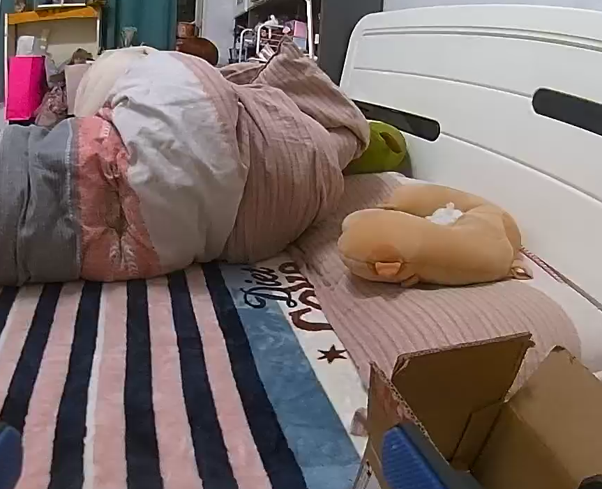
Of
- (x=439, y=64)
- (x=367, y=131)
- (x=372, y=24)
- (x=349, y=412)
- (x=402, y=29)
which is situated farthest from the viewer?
(x=372, y=24)

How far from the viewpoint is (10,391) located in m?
0.37

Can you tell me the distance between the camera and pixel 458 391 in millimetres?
294

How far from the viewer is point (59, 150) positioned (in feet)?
1.82

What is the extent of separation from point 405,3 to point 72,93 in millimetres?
1868

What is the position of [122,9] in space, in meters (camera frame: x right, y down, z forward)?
(-1.058, -1.599, 2.339)

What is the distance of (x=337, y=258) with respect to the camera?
69.6cm

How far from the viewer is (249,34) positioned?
222.4 centimetres

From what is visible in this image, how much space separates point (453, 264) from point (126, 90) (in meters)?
0.55

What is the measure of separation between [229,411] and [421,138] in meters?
0.90

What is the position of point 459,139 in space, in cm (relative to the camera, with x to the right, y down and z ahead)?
(38.5, -25.4, 95.7)

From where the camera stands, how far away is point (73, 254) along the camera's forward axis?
57.4cm

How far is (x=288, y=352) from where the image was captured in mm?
536

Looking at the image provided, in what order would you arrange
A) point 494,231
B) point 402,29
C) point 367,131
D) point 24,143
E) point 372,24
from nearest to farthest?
point 24,143 → point 494,231 → point 367,131 → point 402,29 → point 372,24

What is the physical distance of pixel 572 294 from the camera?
1.815 feet

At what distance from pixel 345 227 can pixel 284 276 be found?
0.504 feet

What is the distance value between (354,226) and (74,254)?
41.4 centimetres

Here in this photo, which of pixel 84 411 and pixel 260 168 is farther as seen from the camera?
pixel 260 168

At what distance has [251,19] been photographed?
2334mm

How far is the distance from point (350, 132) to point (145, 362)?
21.28 inches

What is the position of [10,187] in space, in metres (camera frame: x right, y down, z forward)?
(-0.407, -0.095, 0.507)

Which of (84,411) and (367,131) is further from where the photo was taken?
(367,131)

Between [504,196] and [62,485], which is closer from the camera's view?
[62,485]
